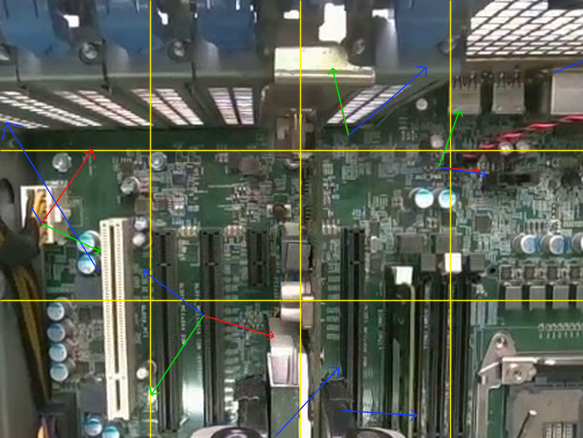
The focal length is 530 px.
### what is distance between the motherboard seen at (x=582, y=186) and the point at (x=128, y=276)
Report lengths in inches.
7.9 inches.

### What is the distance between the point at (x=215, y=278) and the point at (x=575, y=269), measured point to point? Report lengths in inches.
6.2 inches.

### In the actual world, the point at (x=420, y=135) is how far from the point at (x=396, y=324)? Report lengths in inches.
3.2 inches.

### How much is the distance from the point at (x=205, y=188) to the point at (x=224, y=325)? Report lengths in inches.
2.4 inches.

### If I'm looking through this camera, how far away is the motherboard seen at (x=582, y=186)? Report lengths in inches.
9.4 inches.

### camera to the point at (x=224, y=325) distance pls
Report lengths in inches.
9.1 inches.

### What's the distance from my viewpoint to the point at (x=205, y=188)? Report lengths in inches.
9.0 inches.

